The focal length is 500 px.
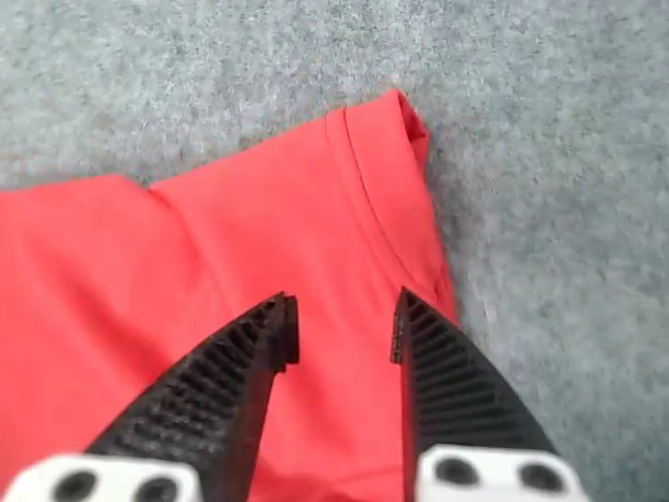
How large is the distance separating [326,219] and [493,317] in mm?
76

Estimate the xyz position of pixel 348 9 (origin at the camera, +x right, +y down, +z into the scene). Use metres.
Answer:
(0.005, -0.096, 0.198)

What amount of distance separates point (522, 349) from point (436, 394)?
114mm

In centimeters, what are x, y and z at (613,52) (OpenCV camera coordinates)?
(10.2, -7.3, 18.4)

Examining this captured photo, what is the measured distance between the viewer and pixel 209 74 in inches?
8.16

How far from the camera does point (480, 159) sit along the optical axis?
194 mm

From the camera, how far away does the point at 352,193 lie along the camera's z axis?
0.193 m

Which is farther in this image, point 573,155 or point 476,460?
point 573,155

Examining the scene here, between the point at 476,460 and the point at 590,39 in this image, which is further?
the point at 590,39

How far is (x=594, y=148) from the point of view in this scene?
0.614 feet

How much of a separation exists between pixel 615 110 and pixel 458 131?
5.6 cm

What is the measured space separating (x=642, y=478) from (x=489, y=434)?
14.8 centimetres

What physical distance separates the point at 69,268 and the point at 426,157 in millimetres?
158

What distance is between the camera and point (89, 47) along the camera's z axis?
0.213 m

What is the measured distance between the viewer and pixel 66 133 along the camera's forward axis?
8.56 inches

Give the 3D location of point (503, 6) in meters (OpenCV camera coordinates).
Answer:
(0.064, -0.093, 0.189)

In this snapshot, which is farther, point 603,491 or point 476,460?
point 603,491

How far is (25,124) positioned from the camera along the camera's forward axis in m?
0.220

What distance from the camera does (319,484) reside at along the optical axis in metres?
0.202

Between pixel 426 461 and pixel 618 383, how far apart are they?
0.147 meters

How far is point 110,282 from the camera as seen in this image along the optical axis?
0.215 meters
